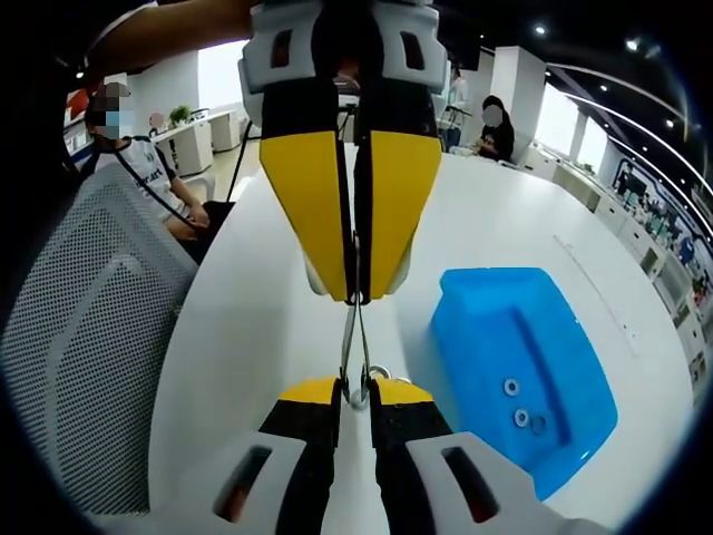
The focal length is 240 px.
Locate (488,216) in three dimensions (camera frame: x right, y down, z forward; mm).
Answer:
(220, -94, 351)

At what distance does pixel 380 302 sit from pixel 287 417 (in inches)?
5.67

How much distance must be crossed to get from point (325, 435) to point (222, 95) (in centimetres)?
486.4

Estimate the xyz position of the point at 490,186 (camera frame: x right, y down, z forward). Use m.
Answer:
(0.314, -0.204, 0.475)

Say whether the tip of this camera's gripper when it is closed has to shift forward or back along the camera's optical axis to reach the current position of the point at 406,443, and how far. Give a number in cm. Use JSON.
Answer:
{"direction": "back", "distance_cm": 6.9}

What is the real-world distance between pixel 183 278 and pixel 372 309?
20.1 centimetres

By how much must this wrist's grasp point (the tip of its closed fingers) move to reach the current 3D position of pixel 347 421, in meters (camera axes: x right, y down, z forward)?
(-0.012, 0.033, 0.003)

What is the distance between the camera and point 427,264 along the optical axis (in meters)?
0.245

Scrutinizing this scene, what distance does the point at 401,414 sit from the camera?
2.83 inches

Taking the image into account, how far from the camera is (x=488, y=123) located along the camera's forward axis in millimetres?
1617

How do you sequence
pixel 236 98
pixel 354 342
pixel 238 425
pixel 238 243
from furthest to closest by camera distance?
1. pixel 236 98
2. pixel 238 243
3. pixel 354 342
4. pixel 238 425

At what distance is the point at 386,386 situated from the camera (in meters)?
0.091

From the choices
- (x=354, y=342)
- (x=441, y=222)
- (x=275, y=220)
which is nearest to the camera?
(x=354, y=342)

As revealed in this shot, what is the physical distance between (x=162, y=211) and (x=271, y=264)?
0.674 meters

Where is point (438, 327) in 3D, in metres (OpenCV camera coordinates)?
(0.061, 0.042, 0.171)

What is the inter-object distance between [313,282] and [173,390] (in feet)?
0.536

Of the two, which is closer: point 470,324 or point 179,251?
point 470,324

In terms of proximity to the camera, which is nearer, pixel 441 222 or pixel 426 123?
pixel 426 123

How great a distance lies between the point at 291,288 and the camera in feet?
0.679

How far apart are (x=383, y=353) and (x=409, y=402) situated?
9.0cm

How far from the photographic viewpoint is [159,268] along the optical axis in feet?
0.572

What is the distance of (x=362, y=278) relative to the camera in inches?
2.62

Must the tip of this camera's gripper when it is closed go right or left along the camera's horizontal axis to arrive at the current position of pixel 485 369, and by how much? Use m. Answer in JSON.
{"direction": "right", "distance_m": 0.066}

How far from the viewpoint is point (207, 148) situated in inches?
96.80

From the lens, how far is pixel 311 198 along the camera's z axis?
0.056 meters

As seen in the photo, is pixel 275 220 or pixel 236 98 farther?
pixel 236 98

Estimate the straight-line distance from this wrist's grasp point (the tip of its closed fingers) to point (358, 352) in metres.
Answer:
0.041
